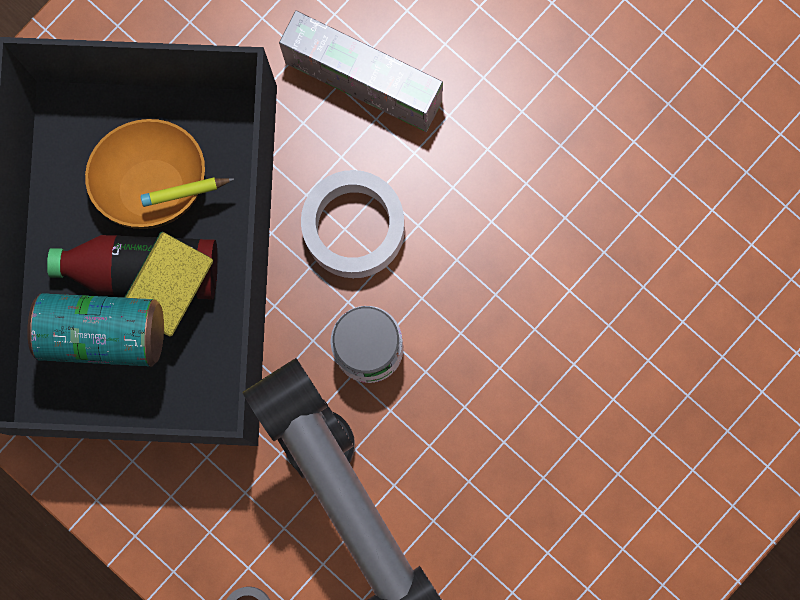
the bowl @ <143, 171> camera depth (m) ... 2.10
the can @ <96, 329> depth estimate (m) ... 1.93
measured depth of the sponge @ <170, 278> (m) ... 2.00
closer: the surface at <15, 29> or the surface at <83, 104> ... surface at <83, 104>
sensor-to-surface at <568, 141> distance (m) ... 2.10
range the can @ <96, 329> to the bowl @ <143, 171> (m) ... 0.23
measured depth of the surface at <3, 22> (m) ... 3.04
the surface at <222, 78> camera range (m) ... 2.06
